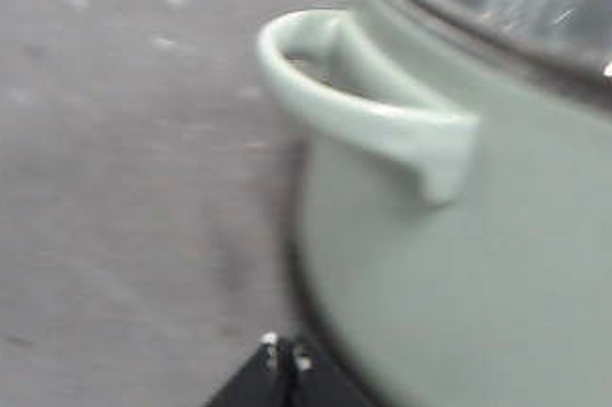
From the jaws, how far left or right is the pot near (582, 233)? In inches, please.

right 2.7 inches

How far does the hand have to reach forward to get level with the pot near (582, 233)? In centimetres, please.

~6.5 centimetres

